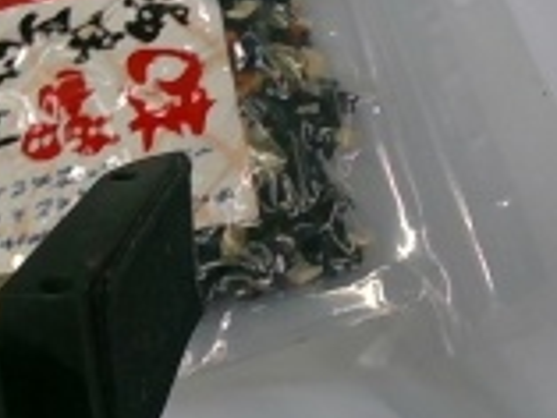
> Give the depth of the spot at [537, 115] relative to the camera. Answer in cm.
21.1 cm
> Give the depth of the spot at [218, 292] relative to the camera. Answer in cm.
17.7 cm
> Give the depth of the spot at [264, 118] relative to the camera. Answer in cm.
19.7 cm
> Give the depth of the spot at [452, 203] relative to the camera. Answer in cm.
20.0 cm
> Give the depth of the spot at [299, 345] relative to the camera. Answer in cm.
18.6 cm
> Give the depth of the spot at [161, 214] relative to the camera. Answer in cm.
9.1 cm
